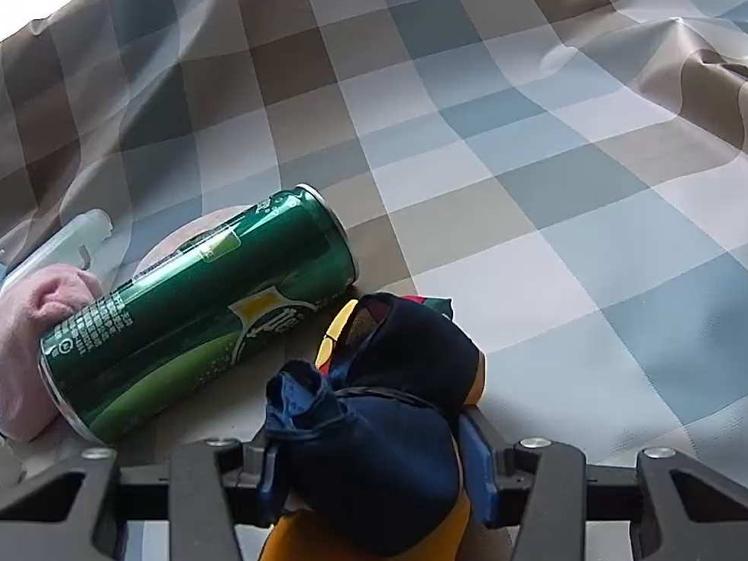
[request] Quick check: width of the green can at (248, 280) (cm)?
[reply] 5.2 centimeters.
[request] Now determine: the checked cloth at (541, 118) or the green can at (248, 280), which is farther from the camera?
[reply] The checked cloth.
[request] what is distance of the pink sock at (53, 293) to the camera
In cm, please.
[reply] 23.0 centimeters.
